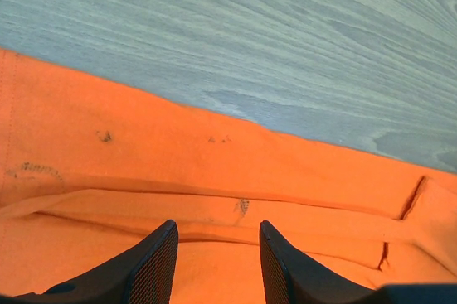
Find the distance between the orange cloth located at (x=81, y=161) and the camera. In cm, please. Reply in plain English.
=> The camera is 22.0cm from the orange cloth.
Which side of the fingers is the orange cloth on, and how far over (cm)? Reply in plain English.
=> Close to 9.5cm to the left.
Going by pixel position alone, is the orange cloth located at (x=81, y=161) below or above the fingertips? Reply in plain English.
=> In the photo, the orange cloth located at (x=81, y=161) is above the fingertips.
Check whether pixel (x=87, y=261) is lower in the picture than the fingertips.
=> Yes.
